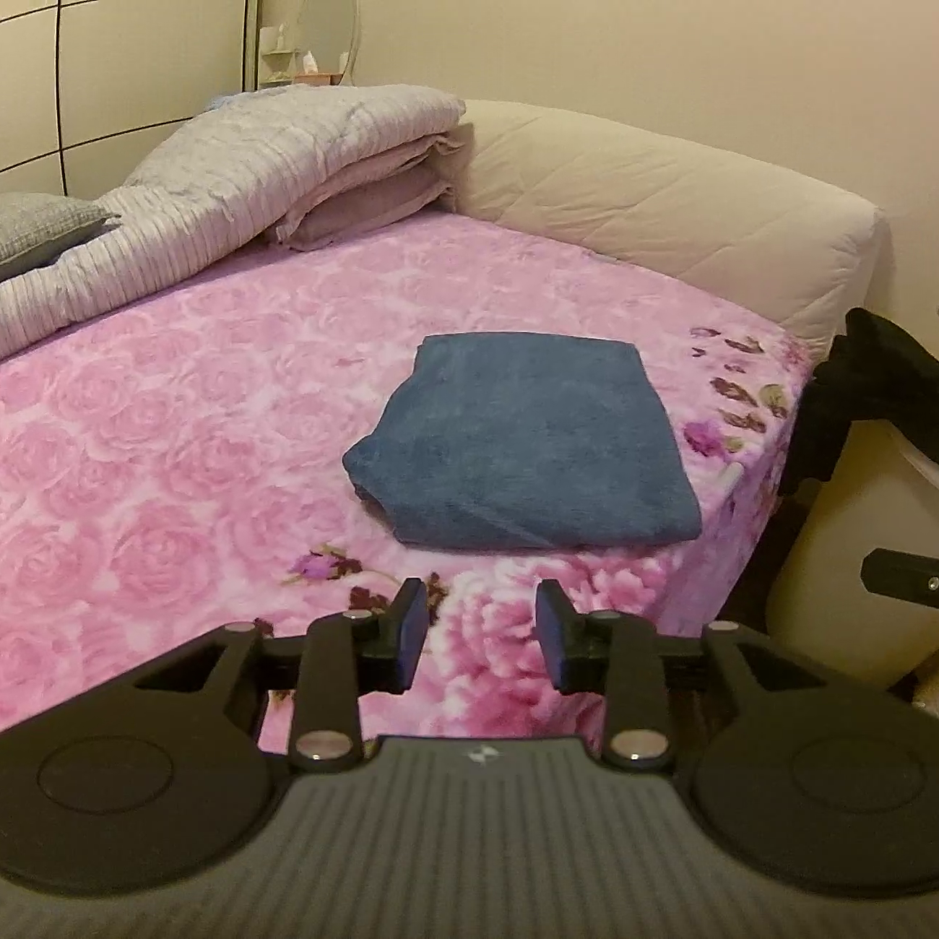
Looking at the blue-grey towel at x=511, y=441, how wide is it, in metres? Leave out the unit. 0.261
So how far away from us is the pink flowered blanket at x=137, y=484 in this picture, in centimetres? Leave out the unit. 41.3
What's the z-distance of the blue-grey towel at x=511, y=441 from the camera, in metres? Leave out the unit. 0.413
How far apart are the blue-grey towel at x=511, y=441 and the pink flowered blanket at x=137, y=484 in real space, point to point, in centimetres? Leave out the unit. 33.5
